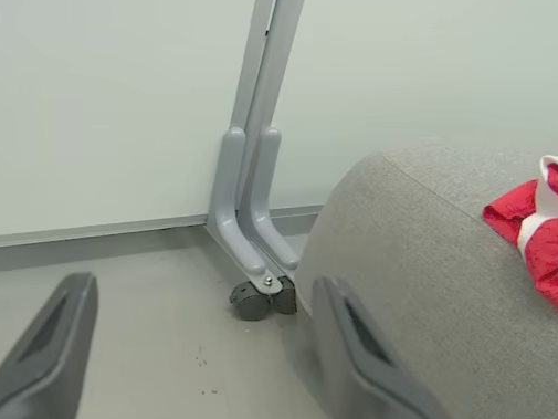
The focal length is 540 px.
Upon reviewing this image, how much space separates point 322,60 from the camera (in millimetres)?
887

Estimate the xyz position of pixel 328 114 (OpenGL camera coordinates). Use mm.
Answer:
(80, 156, -951)

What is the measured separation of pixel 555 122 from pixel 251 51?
2.788ft

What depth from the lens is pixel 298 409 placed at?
2.294ft

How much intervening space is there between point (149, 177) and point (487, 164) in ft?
1.505

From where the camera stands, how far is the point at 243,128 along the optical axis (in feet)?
2.862

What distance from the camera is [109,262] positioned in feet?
2.803

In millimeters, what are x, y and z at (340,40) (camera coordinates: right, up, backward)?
(92, 258, -888)

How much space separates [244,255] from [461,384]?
40.8cm

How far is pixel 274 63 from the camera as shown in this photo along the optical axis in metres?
0.841

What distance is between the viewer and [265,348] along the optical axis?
0.780m

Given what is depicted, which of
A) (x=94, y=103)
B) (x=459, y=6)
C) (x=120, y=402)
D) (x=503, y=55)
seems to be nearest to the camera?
(x=120, y=402)

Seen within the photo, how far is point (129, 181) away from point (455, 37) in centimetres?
62.0

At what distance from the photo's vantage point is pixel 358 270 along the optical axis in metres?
0.620

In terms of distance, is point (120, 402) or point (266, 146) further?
point (266, 146)

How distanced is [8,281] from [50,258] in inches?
3.37

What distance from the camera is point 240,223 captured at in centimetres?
93.8

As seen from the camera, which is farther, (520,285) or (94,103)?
(94,103)

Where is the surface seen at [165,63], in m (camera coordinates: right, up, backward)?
(-0.154, 0.197, -0.741)

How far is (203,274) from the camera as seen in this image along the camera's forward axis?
894 mm

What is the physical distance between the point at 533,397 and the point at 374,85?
2.068 ft

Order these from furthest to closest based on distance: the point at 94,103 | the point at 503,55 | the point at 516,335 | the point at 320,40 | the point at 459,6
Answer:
the point at 503,55
the point at 459,6
the point at 320,40
the point at 94,103
the point at 516,335

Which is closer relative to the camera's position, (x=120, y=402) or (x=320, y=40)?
(x=120, y=402)
